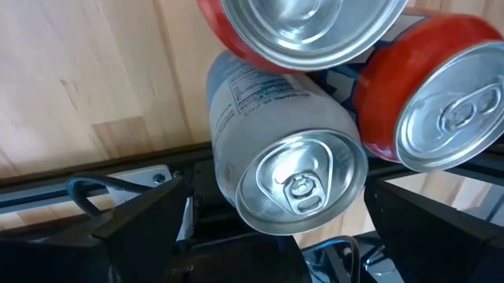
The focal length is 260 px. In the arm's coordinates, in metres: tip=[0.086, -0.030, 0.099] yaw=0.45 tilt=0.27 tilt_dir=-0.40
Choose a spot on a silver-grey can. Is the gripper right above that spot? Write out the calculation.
Silver-grey can: at (287, 170)
Where the gripper would land: (277, 188)
Offset right in the picture: about 0.000 m
Offset up in the picture: about 0.017 m
Picture right, in the arm's axes = (cos(yaw), sin(yaw)) = (cos(0.45), sin(0.45)) = (0.900, 0.435)
Picture up, in the arm's axes = (-sin(yaw), cos(yaw)) = (-0.435, 0.900)
Move = offset right * picture right + offset up * picture up = 0.000 * (0.900, 0.435) + 0.017 * (-0.435, 0.900) = (-0.007, 0.015) m
Target = tip + move = (0.086, -0.030) + (-0.007, 0.015) = (0.079, -0.015) m
Length of the move = sqrt((-0.007)^2 + 0.015^2) = 0.017 m
Lined up (within 0.02 m)? 0.017 < 0.02, so yes
